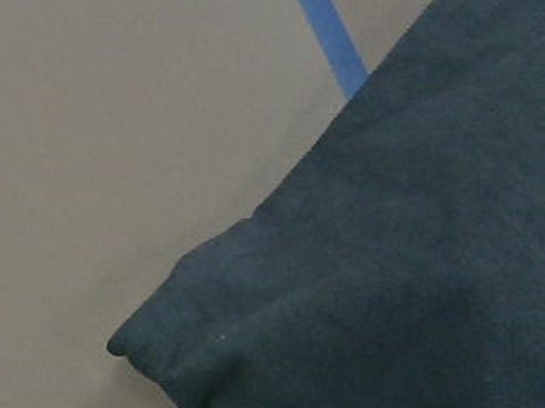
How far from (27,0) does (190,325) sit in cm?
13.4

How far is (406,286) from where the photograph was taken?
241 mm

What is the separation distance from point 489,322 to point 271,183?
0.08 meters

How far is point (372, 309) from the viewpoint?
0.24 metres

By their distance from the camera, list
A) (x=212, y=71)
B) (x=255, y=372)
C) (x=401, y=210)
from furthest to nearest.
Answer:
(x=212, y=71), (x=401, y=210), (x=255, y=372)

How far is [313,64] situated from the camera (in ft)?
0.94

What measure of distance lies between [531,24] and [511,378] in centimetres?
12.0

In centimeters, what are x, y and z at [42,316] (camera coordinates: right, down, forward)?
(-7.0, 3.4, 25.2)

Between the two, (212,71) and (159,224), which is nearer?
(159,224)

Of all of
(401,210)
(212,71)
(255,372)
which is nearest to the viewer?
(255,372)

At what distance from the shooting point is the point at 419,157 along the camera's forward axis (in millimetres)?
263

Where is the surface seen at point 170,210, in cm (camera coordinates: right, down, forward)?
(-3.2, 0.2, 26.5)

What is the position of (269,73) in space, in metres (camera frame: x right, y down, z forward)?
(-0.001, -0.044, 0.284)

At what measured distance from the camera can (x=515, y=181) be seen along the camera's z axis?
26.0 centimetres

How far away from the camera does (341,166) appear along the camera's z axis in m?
0.27

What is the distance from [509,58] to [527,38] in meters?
0.01

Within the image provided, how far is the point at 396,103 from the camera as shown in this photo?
0.903 feet

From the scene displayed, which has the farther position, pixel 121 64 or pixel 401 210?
pixel 121 64

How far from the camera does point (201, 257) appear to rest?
0.839 feet

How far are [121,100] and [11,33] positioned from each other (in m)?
0.05

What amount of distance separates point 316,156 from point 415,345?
2.68 inches

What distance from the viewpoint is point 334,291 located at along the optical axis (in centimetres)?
23.9

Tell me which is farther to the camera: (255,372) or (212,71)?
(212,71)
